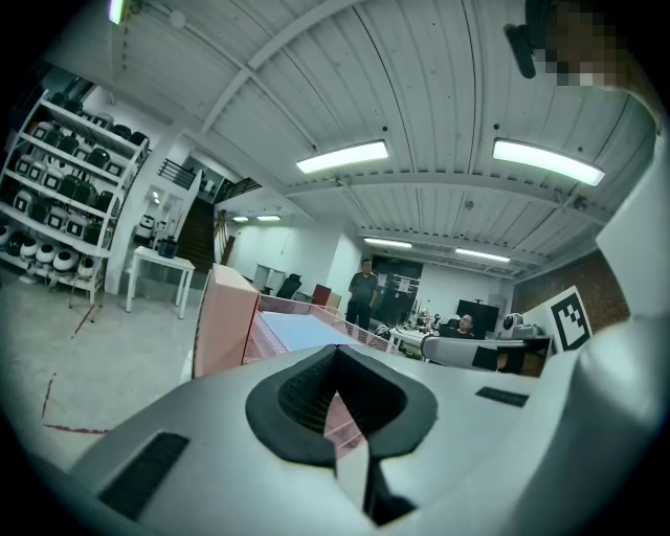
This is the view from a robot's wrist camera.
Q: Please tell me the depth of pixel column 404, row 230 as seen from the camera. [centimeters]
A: ~370.3 cm.
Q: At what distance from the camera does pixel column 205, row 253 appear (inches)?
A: ~179.7 in.
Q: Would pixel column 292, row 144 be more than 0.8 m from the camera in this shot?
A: Yep.
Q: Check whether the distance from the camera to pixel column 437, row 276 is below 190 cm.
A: Nope.
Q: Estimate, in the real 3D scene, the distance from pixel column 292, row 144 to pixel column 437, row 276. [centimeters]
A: ~488.9 cm.
